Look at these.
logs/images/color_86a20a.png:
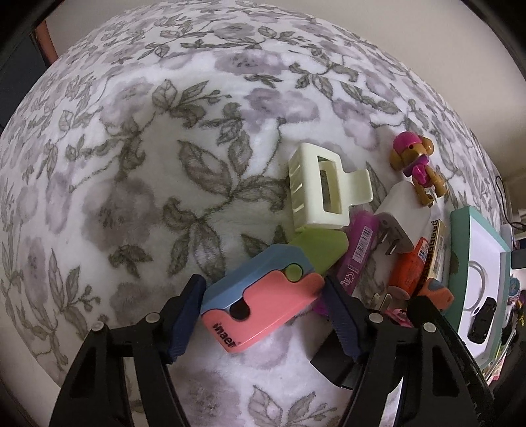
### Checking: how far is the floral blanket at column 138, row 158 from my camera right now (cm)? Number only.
13.0

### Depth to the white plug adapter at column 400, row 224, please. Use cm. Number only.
12.0

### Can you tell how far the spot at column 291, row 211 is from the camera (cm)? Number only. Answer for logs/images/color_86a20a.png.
13.8

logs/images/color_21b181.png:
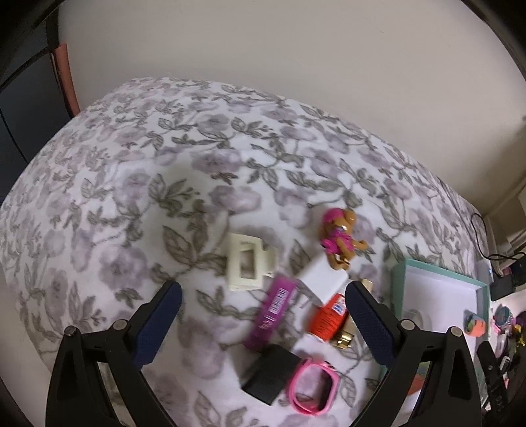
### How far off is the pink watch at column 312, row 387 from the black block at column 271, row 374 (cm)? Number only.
7.0

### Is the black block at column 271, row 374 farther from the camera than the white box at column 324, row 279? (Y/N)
N

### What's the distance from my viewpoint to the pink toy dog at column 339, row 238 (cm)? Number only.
19.2

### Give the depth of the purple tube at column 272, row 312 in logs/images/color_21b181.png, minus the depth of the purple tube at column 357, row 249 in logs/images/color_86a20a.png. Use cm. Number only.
5.5

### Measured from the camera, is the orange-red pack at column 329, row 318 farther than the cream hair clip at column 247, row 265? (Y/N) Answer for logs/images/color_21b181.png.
N

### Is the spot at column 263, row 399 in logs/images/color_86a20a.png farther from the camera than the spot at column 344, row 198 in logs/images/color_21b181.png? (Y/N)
N

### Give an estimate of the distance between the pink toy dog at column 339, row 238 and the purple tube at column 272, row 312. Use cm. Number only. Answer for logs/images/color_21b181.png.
9.8

